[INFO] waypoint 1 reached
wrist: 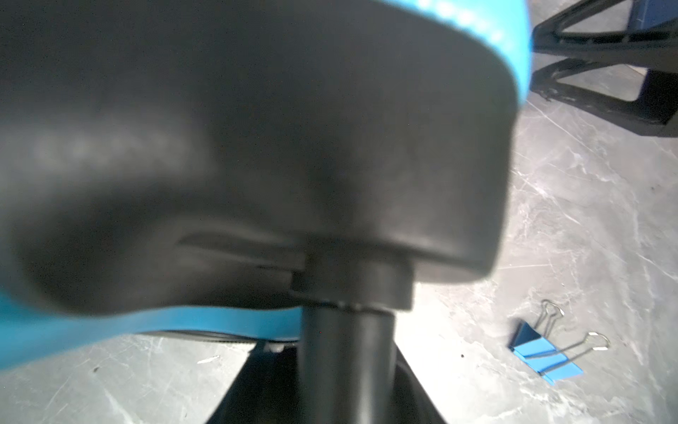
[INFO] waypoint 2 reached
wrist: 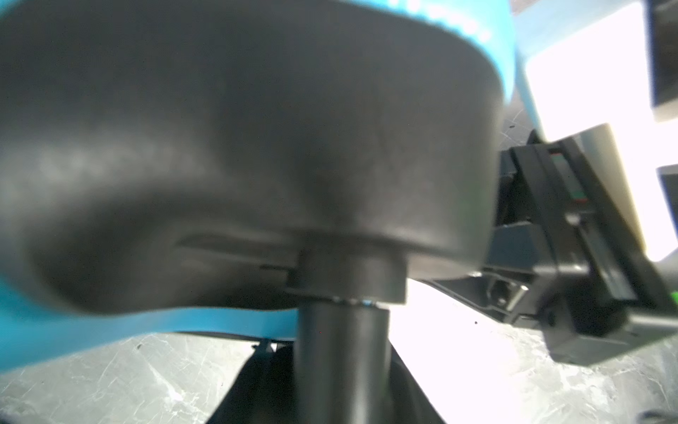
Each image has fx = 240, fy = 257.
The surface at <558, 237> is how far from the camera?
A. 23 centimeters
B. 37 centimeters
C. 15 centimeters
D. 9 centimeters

D. 9 centimeters

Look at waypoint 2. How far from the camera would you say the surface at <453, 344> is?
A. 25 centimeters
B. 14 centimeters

A. 25 centimeters

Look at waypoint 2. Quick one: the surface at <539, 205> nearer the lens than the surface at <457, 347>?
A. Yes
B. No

A. Yes

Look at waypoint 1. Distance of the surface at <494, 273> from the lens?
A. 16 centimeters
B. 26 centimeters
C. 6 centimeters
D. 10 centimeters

B. 26 centimeters

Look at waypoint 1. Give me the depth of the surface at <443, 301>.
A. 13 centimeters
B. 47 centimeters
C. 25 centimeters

C. 25 centimeters

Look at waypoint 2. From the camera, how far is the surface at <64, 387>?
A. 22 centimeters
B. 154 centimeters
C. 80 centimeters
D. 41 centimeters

A. 22 centimeters

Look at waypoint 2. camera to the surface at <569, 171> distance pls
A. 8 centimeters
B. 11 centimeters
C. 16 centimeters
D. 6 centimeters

B. 11 centimeters

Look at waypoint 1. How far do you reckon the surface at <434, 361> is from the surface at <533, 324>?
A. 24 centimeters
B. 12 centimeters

B. 12 centimeters

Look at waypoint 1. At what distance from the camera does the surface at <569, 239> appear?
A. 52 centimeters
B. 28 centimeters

B. 28 centimeters

